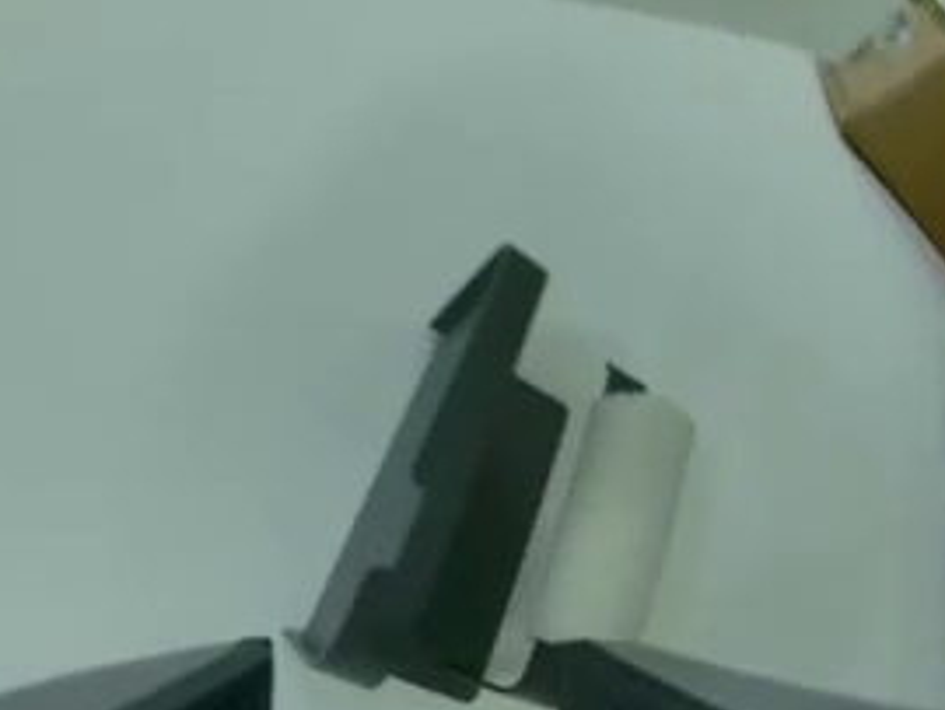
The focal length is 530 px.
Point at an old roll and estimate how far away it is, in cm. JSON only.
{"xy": [621, 512], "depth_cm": 18.8}
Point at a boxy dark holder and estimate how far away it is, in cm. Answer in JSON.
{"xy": [446, 470], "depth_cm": 16.8}
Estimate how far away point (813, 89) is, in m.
0.631
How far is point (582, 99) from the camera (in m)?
0.402
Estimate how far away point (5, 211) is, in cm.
21.7
